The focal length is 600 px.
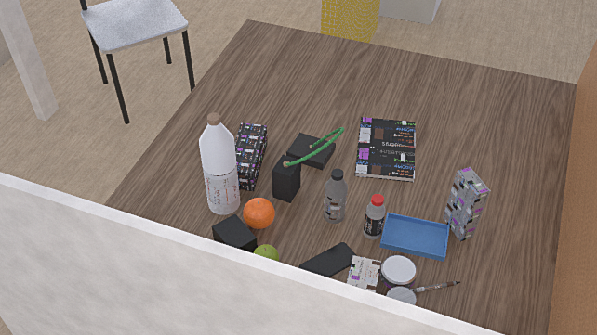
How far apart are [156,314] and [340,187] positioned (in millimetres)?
645

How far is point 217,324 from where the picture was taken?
36.63 inches

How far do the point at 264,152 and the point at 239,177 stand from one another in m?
0.163

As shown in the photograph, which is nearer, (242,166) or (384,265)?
(384,265)

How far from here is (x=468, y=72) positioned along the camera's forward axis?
204.1 centimetres

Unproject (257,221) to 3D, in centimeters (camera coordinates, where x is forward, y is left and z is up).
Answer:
(151.7, 10.6, -13.8)

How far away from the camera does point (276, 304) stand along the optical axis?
2.686ft

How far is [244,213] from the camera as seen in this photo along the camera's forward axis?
5.042 feet

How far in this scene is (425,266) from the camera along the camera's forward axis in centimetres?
149.1

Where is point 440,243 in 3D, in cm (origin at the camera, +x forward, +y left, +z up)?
(153.9, -35.9, -19.4)

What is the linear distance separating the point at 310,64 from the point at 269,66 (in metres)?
0.140

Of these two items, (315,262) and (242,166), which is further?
(242,166)

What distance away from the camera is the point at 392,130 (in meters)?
1.817

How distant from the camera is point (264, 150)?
5.762 ft

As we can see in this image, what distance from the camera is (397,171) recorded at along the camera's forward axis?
169.8cm

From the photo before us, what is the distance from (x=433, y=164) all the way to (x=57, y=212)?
1.150m

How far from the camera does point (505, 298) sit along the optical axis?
1.432m

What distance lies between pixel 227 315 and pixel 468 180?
777mm

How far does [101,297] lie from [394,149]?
3.289 ft

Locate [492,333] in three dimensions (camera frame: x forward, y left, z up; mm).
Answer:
(713, -227, -196)
